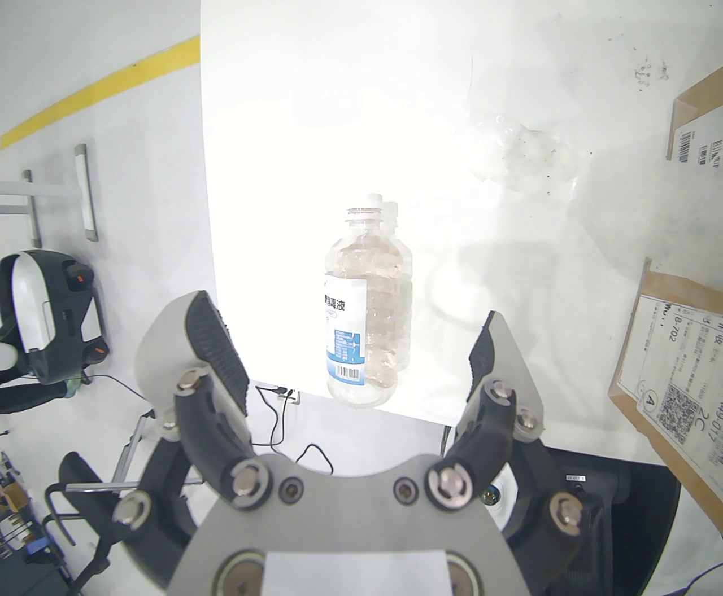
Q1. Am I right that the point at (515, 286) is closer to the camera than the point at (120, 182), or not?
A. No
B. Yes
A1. B

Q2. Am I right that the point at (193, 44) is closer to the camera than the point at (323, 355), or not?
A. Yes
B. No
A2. B

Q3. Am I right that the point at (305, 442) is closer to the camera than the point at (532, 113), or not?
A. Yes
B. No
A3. B

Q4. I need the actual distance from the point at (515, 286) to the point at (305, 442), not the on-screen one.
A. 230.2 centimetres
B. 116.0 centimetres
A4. B

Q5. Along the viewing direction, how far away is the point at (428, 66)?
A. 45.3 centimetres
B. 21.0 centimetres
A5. B

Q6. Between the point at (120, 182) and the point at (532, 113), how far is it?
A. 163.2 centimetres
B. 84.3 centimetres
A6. A

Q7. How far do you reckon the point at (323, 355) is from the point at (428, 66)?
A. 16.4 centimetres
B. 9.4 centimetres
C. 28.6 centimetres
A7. C

